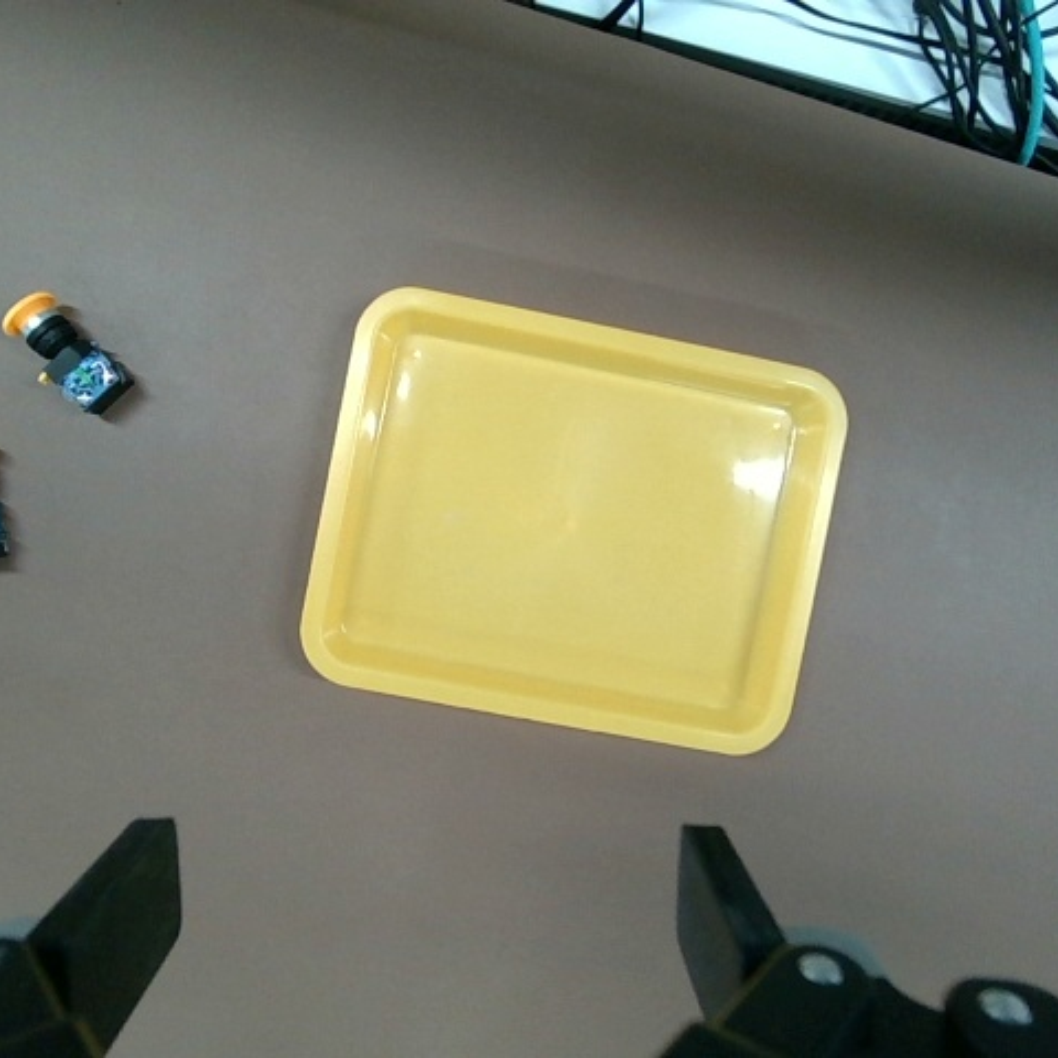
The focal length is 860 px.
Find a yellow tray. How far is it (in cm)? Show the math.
Pixel: (578, 512)
Edges: (330, 477), (816, 571)
Size in the image = √((816 - 330)² + (571 - 477)²) = 495 px
Real size ≈ 33.4 cm
Distance from the camera = focal length · real size / size in the image = 860 · 33.4 / 495 = 58.0 cm
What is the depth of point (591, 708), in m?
0.582
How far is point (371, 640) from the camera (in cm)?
58.8
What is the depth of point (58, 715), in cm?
58.2
